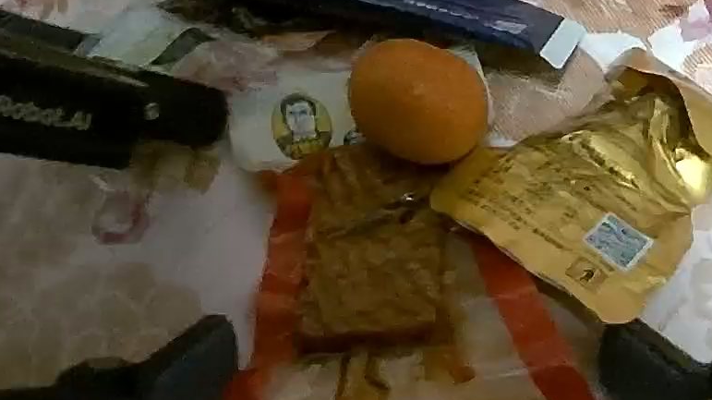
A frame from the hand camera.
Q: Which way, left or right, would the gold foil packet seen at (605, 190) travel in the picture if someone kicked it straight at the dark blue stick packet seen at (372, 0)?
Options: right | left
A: left
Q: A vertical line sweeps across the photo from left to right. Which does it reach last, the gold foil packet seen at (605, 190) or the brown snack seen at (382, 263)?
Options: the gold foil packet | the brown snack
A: the gold foil packet
